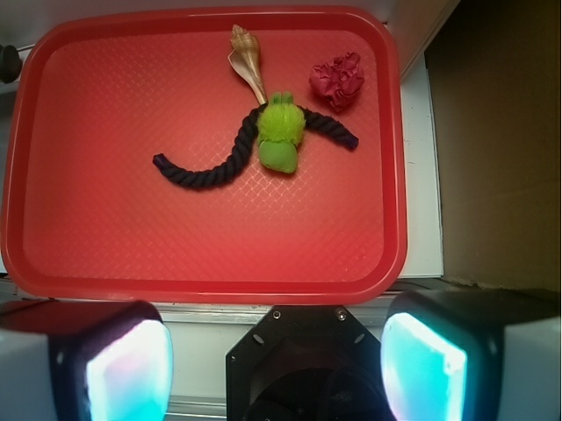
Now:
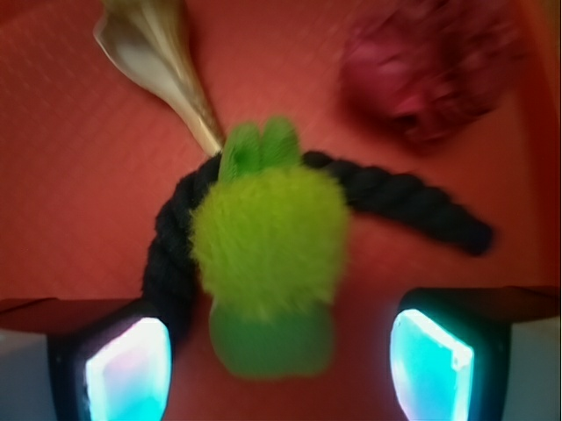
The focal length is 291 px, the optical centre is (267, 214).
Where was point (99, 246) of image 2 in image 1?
[213, 133]
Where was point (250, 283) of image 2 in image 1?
[275, 131]
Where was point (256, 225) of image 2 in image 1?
[278, 116]
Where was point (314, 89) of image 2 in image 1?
[302, 86]
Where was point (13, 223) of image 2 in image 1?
[175, 121]
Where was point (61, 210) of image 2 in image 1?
[198, 118]
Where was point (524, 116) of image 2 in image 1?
[380, 103]
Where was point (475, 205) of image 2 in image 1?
[355, 133]
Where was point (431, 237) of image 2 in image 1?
[337, 141]
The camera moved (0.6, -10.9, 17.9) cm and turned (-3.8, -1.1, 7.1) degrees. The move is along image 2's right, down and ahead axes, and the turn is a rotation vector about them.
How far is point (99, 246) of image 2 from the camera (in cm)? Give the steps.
Same point in image 1: (213, 133)
Lens distortion: small
Without the rotation = (213, 133) rotated by (3.8, 1.1, -7.1) degrees = (207, 119)
Parallax in y = 119 - 246 = -127 px
Pixels from centre = 119 - 214 = -95 px
Depth = (focal length * move down - pixels from centre * move ahead) / parallax = (291 * (-10.9) - (-95) * 17.9) / (-127) = (-3171.9 - (-1700.5)) / (-127) = -1471.4 / (-127) = 11.6 cm
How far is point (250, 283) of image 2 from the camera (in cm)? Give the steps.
Same point in image 1: (275, 131)
Lens distortion: small
Without the rotation = (275, 131) rotated by (3.8, 1.1, -7.1) degrees = (269, 109)
Parallax in y = 109 - 283 = -174 px
Pixels from centre = 109 - 214 = -105 px
Depth = (focal length * move down - pixels from centre * move ahead) / parallax = (291 * (-10.9) - (-105) * 17.9) / (-174) = (-3171.9 - (-1879.5)) / (-174) = -1292.4 / (-174) = 7.4 cm
